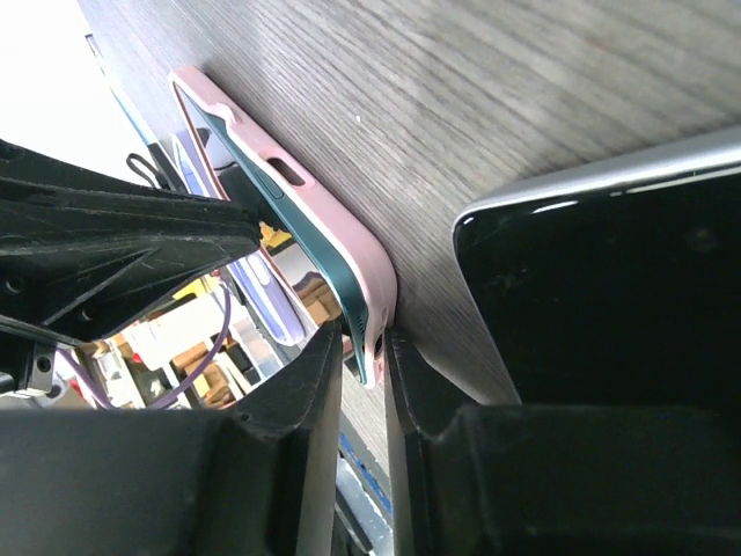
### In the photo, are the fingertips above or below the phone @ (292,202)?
Below

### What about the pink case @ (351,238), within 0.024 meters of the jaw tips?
No

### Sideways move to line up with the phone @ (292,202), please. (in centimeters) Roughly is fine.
Left: 2 centimeters

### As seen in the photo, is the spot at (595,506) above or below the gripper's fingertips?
Below

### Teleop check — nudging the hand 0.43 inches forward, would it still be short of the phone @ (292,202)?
Yes

